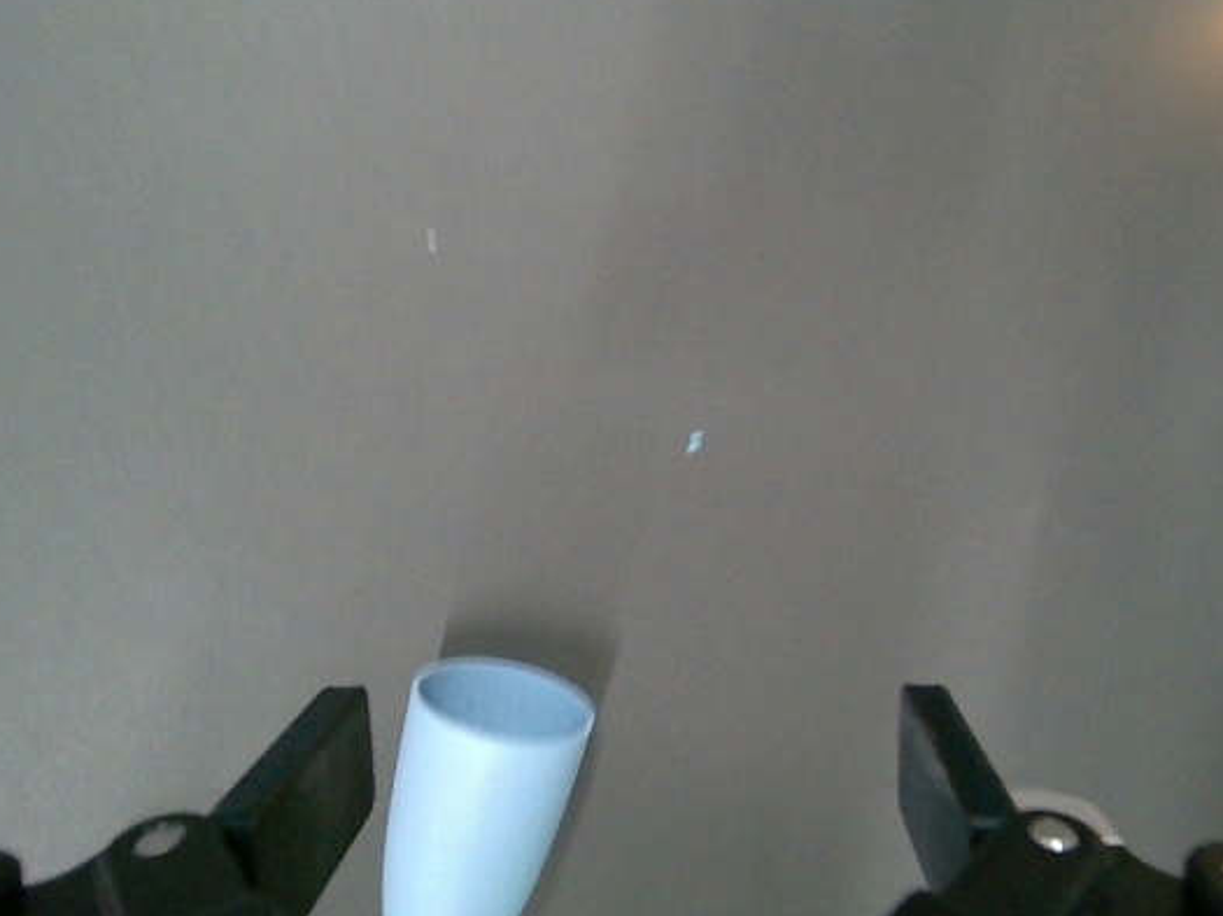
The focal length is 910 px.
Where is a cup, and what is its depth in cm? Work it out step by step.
Pixel: (478, 802)
Edge pixels: (392, 795), (557, 826)
Size in the image = sqrt((557 - 392)**2 + (826 - 795)**2) = 168 px
True size ~ 6.8 cm
Distance = focal length * true size / size in the image = 910 * 6.8 / 168 = 36.8 cm
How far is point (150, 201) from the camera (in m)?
0.382
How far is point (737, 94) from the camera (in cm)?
45.2
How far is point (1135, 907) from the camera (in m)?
0.098
